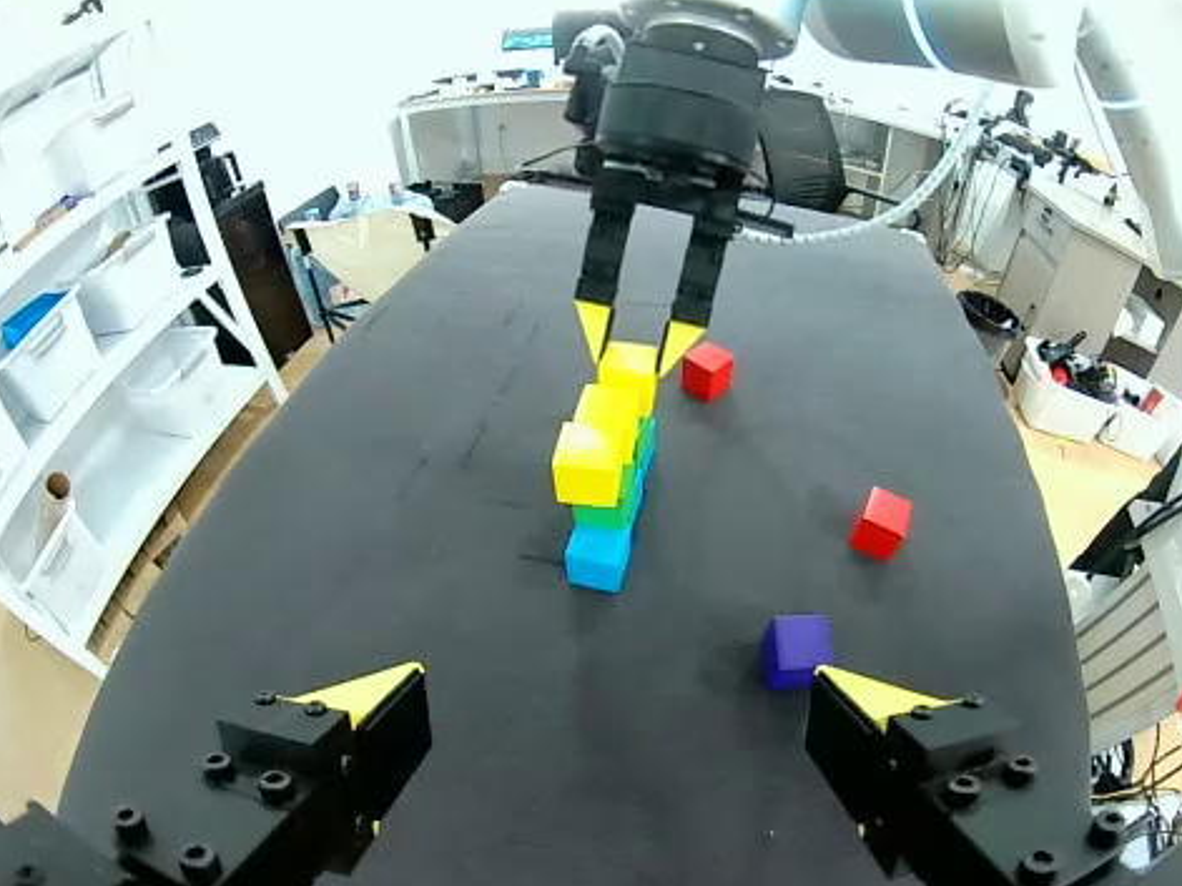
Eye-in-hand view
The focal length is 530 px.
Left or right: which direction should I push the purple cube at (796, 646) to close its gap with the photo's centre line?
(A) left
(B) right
(A) left
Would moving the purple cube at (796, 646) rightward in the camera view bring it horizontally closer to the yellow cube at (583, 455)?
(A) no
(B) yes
(A) no
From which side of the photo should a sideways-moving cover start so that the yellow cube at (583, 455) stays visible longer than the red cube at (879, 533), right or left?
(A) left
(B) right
(B) right
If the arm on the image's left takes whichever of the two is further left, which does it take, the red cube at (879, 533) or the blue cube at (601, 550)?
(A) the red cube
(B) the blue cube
(B) the blue cube
